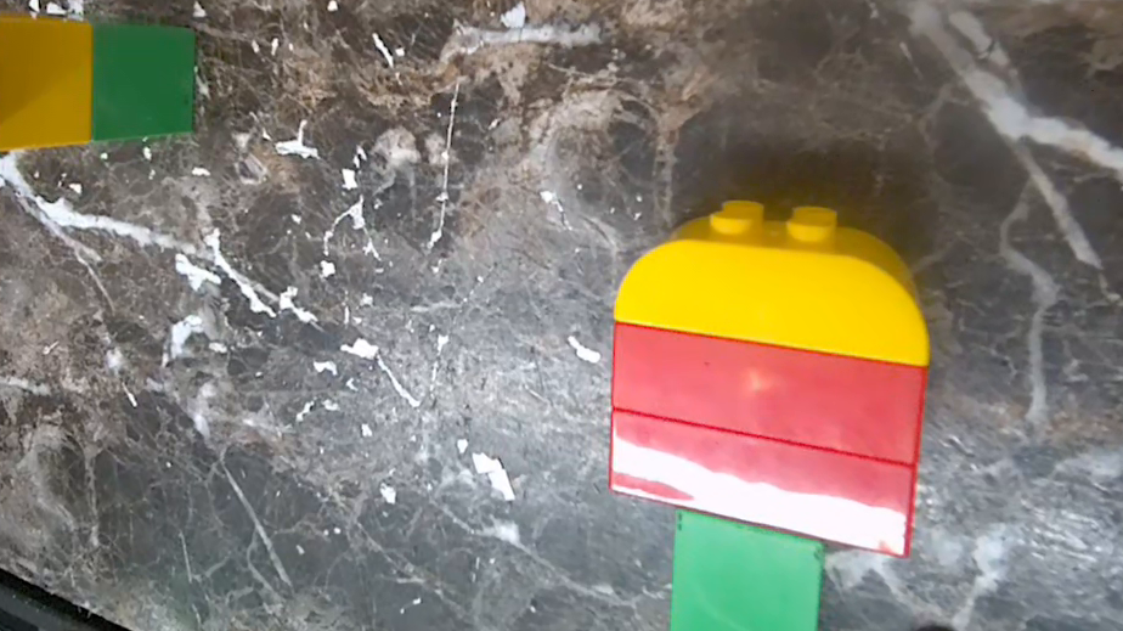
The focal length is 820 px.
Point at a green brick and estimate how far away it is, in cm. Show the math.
Position in the image: (745, 580)
Opposite edges: (671, 605), (816, 619)
Span in pixels = sqrt((816 - 671)**2 + (619 - 605)**2) = 146 px
Physical span ~ 3.1 cm
Distance = focal length * physical span / span in pixels = 820 * 3.1 / 146 = 17.4 cm
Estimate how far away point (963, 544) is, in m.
0.191
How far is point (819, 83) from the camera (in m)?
0.190
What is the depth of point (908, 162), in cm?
18.5
